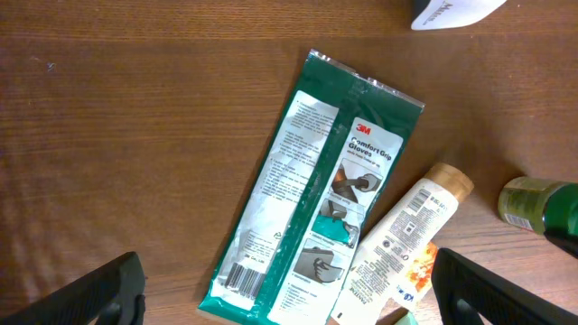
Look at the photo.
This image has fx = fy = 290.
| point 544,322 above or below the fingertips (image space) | below |
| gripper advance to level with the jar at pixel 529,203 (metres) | 0.205 |
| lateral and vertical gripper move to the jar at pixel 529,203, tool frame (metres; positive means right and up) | 0.273, -0.114 |
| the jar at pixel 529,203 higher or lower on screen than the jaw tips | higher |
